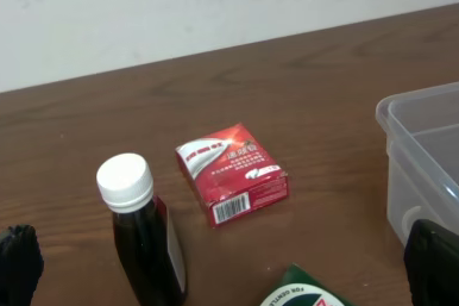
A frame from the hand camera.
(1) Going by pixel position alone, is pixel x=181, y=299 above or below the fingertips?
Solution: In the image, pixel x=181, y=299 is below the fingertips.
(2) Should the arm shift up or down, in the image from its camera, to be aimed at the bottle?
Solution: To point right at the bottle, the image-frame shift for the gripper is down.
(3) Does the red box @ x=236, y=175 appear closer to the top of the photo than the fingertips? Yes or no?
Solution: Yes.
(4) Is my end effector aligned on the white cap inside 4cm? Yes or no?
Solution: No
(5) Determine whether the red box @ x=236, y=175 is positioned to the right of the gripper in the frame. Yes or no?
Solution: Yes
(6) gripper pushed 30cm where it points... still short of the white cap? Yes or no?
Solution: No
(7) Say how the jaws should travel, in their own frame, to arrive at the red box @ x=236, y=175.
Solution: In the end effector's own frame, reaching the red box @ x=236, y=175 takes a move of 1.9cm to the right, 11.9cm down and 18.9cm forward.
